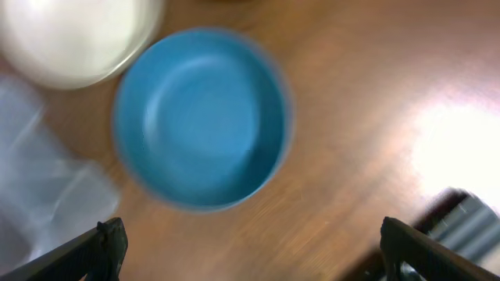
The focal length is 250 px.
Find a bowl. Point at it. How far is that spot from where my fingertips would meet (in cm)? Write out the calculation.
Where the fingertips would meet: at (247, 232), depth ≈ 9.5 cm
Bowl: at (204, 116), depth ≈ 32.6 cm
Forward = object depth - fingertip depth = 32.6 - 9.5 = 23.1 cm
Right of the fingertips ≈ -5.6 cm
Down from the fingertips ≈ -6.4 cm
Distance = √(forward² + right² + down²) = √(23.1² + (-5.6)² + (-6.4)²) = 24.6 cm
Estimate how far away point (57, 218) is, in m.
0.36
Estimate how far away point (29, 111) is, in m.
0.36
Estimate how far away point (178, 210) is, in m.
0.34
